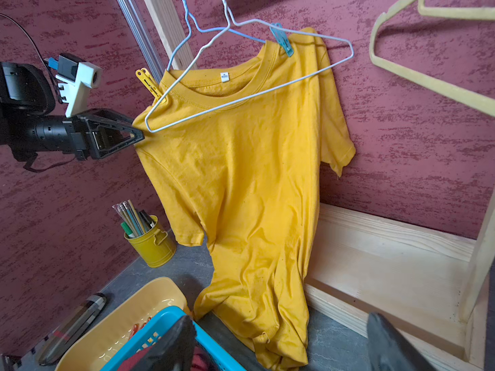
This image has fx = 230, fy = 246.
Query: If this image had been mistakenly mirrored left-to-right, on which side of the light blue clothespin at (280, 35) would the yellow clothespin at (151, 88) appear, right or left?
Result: right
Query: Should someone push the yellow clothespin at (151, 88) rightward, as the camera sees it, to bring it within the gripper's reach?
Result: yes
